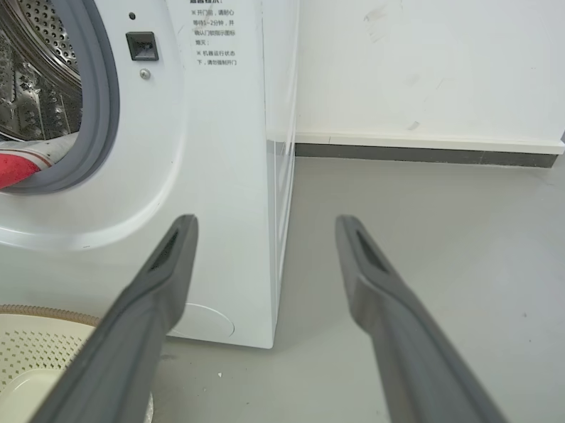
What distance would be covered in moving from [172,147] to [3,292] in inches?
17.64

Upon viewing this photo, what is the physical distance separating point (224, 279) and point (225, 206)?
0.414 feet

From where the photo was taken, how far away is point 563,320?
0.627 meters

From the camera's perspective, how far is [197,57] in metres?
0.250

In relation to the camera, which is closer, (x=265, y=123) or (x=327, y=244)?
(x=265, y=123)

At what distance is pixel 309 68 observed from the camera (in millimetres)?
840

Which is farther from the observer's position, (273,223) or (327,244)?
(327,244)

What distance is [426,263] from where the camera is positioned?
71.9cm

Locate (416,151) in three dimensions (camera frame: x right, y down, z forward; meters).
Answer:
(0.358, -0.163, 0.952)

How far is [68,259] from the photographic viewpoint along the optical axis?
0.440 metres

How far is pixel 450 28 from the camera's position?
0.746 metres

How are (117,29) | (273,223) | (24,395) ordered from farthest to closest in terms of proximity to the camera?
1. (24,395)
2. (273,223)
3. (117,29)

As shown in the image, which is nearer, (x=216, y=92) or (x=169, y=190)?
(x=216, y=92)

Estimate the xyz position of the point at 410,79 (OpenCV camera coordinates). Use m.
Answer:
(0.300, -0.315, 0.830)

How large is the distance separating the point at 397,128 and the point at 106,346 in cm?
95.0

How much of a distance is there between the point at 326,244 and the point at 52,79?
0.635m

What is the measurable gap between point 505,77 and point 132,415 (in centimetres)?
97.5

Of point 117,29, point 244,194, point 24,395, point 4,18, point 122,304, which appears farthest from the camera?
point 4,18

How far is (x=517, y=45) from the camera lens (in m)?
0.756

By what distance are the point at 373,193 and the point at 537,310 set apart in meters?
0.403

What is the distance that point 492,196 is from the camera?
0.868m

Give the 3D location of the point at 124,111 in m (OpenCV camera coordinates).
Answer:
(-0.147, -0.093, 0.310)

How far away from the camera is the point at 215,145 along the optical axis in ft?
0.986
